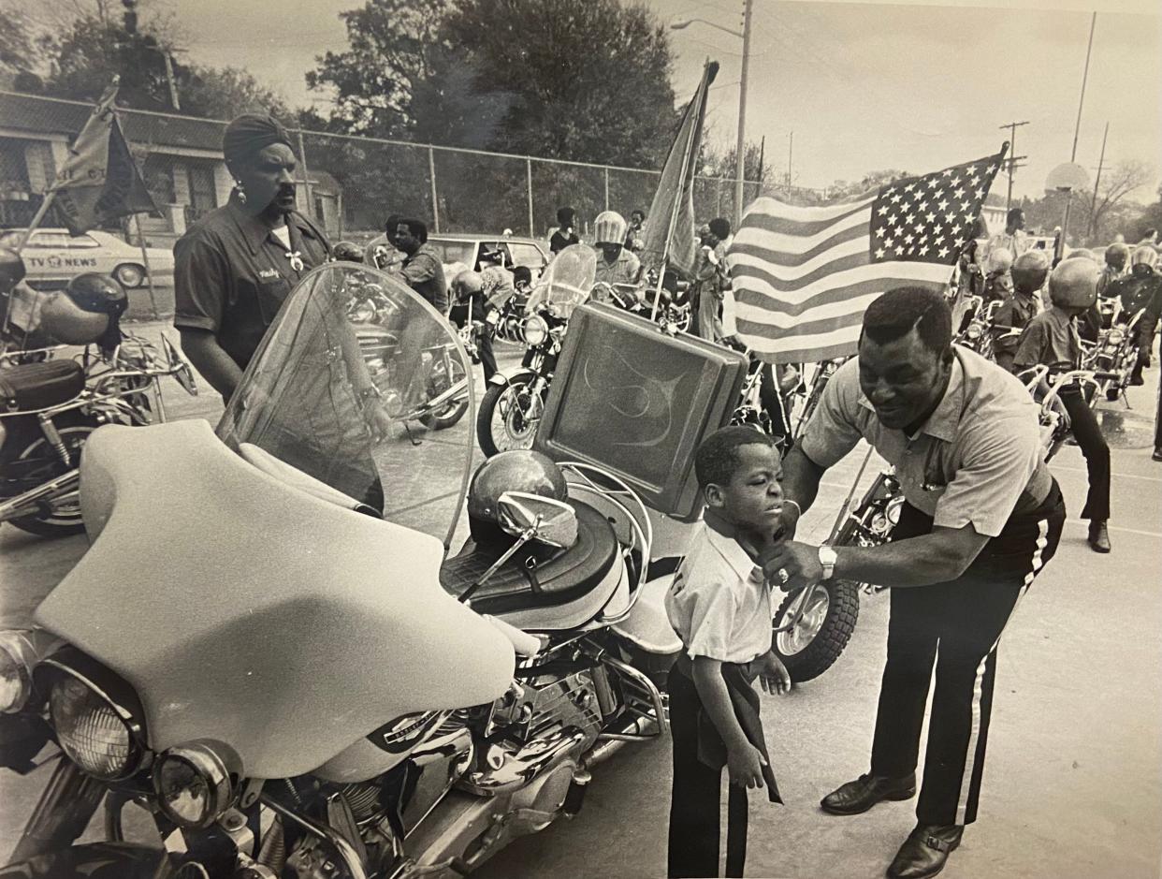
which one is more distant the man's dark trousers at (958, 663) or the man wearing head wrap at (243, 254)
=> the man's dark trousers
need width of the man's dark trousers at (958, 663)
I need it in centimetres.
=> 33.5 cm
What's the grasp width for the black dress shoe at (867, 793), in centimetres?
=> 9.7 cm
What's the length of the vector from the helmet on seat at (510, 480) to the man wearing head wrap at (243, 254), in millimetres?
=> 897 mm
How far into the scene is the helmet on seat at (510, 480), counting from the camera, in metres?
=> 2.391 m
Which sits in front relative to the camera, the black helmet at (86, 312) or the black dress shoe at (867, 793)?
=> the black helmet
